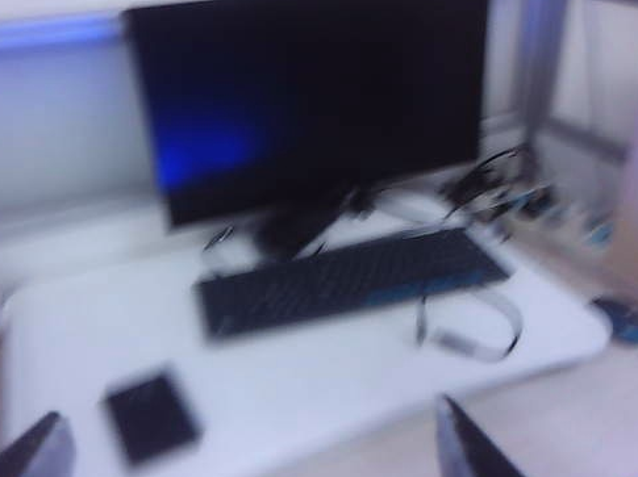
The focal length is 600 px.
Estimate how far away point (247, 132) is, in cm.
84.3
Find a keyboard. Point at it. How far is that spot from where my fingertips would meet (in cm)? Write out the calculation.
Where the fingertips would meet: pixel (250, 419), depth ≈ 9.5 cm
Keyboard: pixel (383, 271), depth ≈ 86.4 cm
Ahead = object depth - fingertip depth = 86.4 - 9.5 = 76.9 cm
Right of the fingertips ≈ 11.8 cm
Down from the fingertips ≈ 9.4 cm
Distance = sqrt(ahead^2 + right^2 + down^2) = sqrt(76.9^2 + 11.8^2 + 9.4^2) = 78.4 cm
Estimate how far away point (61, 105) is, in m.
0.834
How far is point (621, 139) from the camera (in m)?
1.013
